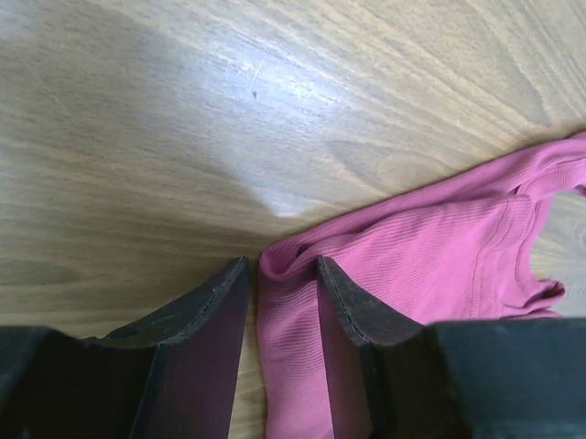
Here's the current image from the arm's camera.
is the surface at (36, 38) behind the surface at (317, 167) depth-wise
no
Guess how far the surface at (166, 103) is from the lens.
approximately 11.2 cm
What distance separates the surface at (561, 101) from the camera?
approximately 24.4 cm
camera to the surface at (370, 41) distance pls
approximately 14.3 cm
What's the distance from my viewpoint to the surface at (442, 183)?
approximately 20.0 cm
Length of the straight line joining the surface at (36, 38) and the surface at (561, 101)?
approximately 29.6 cm
How far away does the surface at (244, 177) sit from the point where this was shot?
approximately 13.7 cm
